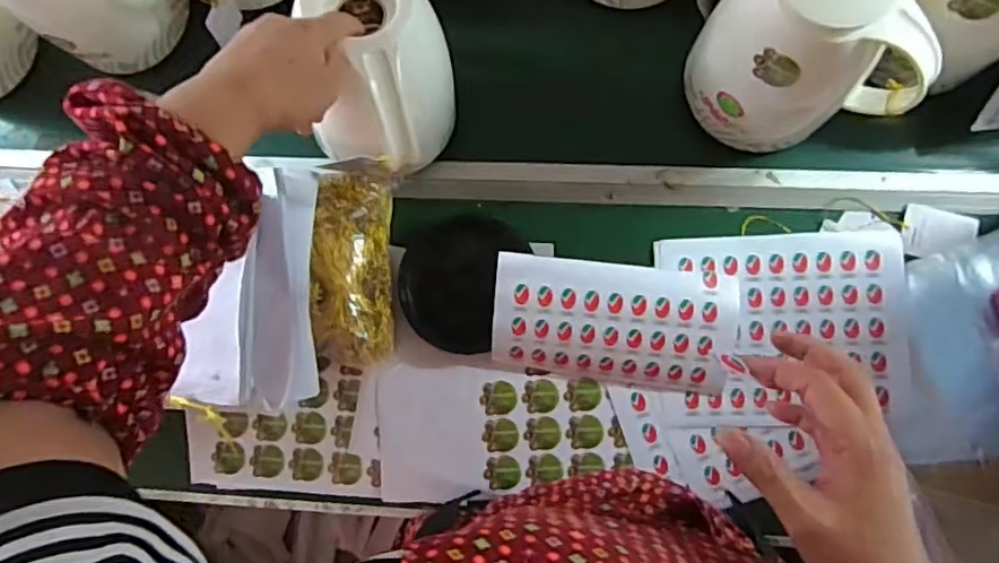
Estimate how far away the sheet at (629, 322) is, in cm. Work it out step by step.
Edges: (493, 310), (736, 338)
Actual size ≈ 23.4 cm
Size in pixels = √((736 - 493)² + (338 - 310)²) = 245 px
Focal length ≈ 660 px
Distance from the camera = focal length × actual size / size in pixels = 660 × 23.4 / 245 = 63.0 cm
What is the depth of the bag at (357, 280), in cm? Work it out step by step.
Edges: (352, 169), (356, 367)
Actual size ≈ 19.0 cm
Size in pixels = √((356 - 352)² + (367 - 169)²) = 198 px
Distance from the camera = focal length × actual size / size in pixels = 660 × 19.0 / 198 = 63.3 cm
